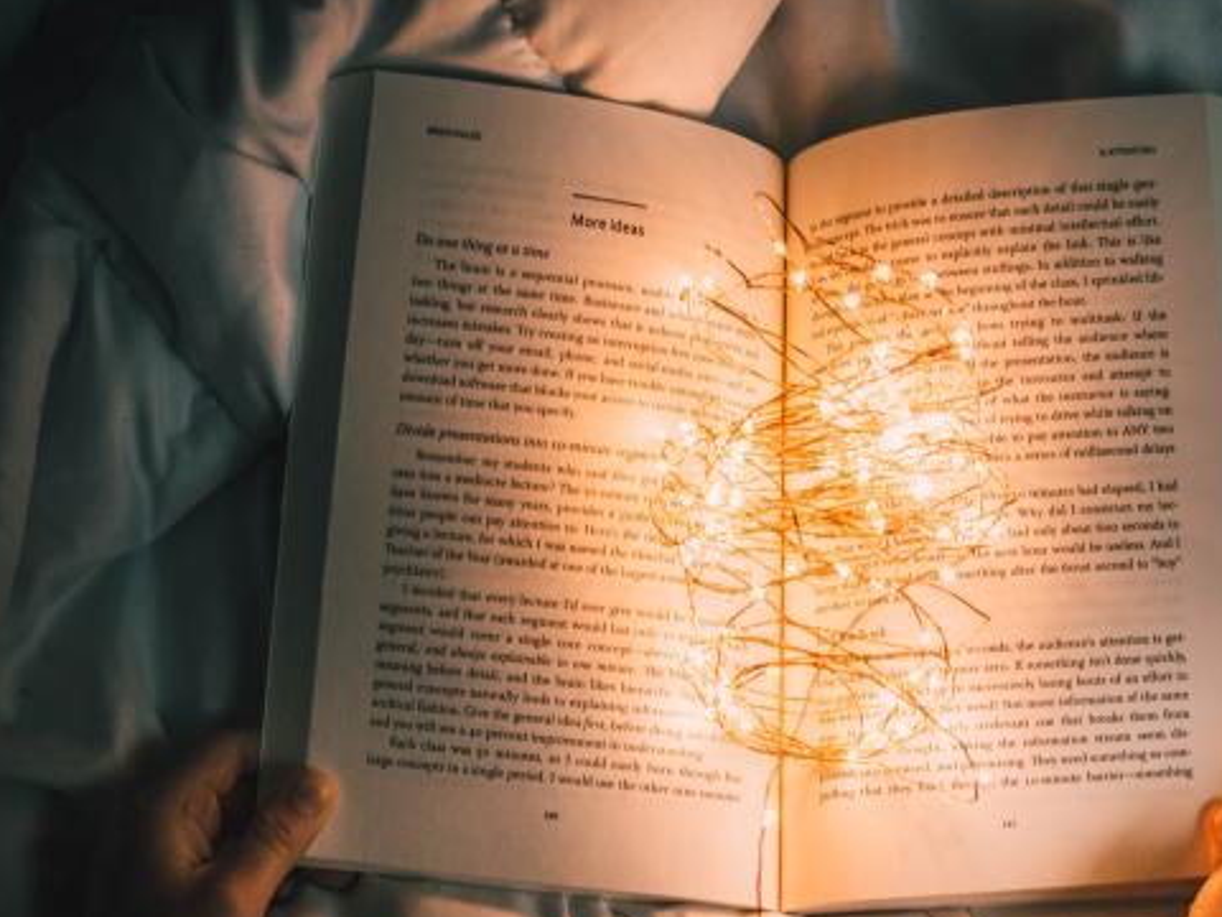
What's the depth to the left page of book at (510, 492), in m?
0.635
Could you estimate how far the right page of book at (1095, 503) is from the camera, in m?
0.637
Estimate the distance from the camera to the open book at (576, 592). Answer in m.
0.634
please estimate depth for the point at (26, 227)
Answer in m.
0.621
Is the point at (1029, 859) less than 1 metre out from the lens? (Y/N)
Y.
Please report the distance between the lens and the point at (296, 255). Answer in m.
0.645
